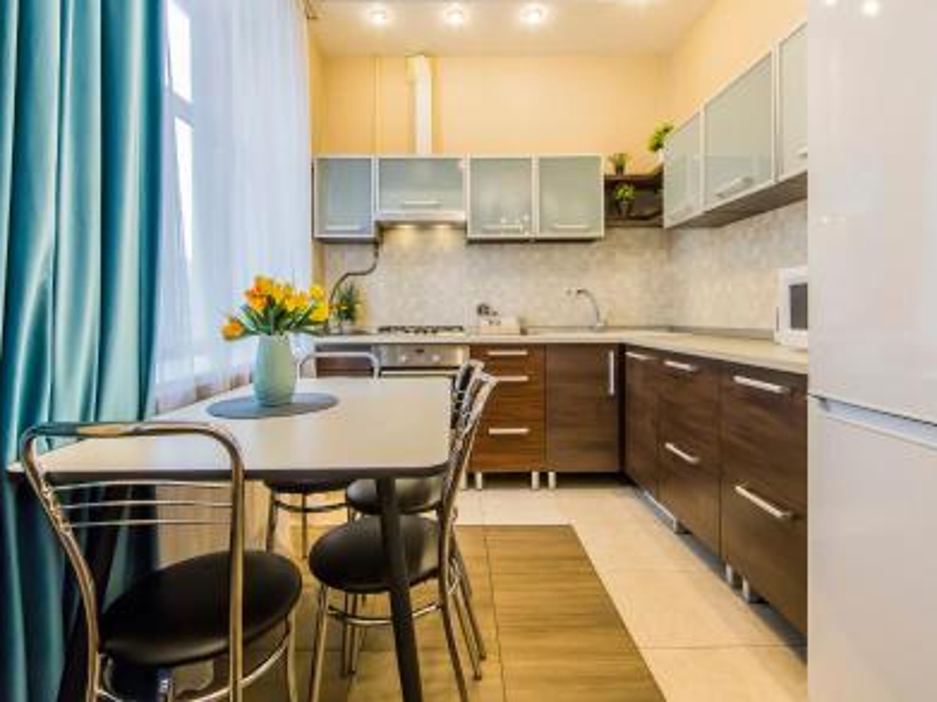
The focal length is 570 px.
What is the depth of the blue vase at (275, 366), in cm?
162.7
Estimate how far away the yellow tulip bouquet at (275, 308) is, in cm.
162.1
